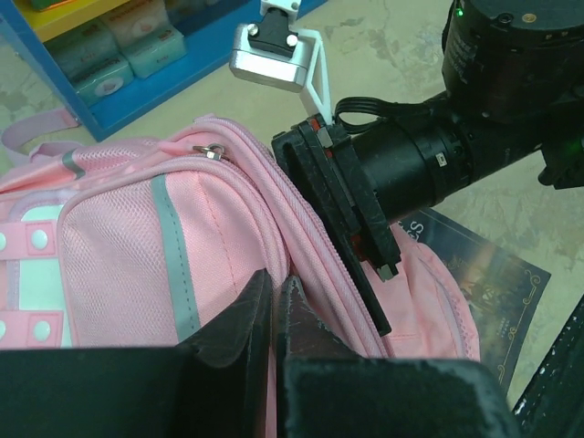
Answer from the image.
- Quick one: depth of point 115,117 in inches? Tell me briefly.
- The picture puts point 115,117 at a depth of 15.9 inches.
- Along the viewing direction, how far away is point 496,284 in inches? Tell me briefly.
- Point 496,284 has a depth from the camera of 14.0 inches.
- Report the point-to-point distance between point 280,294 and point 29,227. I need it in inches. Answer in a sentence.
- The segment joining point 280,294 and point 29,227 has a length of 5.6 inches.
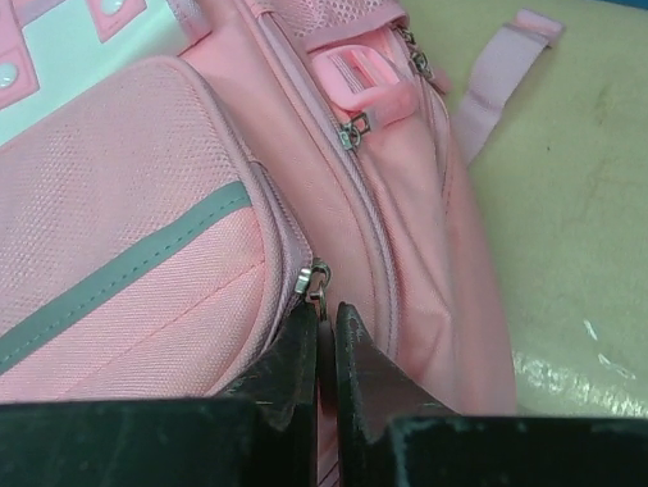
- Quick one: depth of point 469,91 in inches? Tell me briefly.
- The picture puts point 469,91 at a depth of 10.6 inches.
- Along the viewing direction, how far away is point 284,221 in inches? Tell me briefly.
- Point 284,221 has a depth from the camera of 5.4 inches.
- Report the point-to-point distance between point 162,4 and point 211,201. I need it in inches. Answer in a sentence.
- The segment joining point 162,4 and point 211,201 has a length of 4.2 inches.
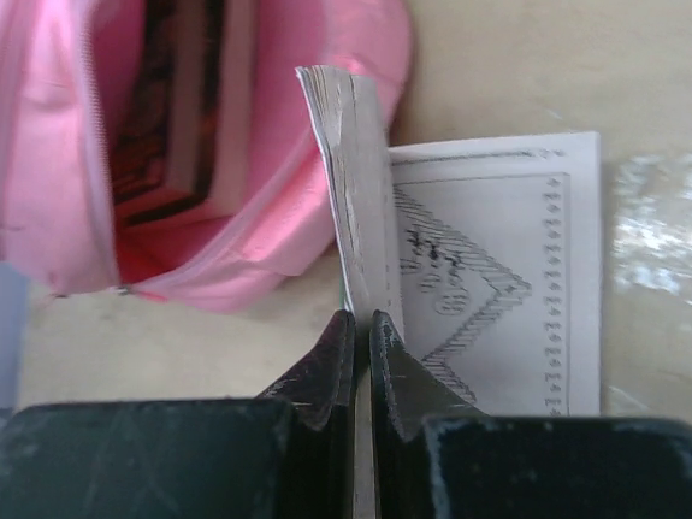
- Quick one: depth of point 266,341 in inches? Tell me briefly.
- The picture puts point 266,341 at a depth of 15.7 inches.
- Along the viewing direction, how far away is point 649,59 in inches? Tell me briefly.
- Point 649,59 has a depth from the camera of 9.9 inches.
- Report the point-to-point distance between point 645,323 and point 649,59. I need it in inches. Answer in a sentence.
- The segment joining point 645,323 and point 649,59 has a length of 5.7 inches.
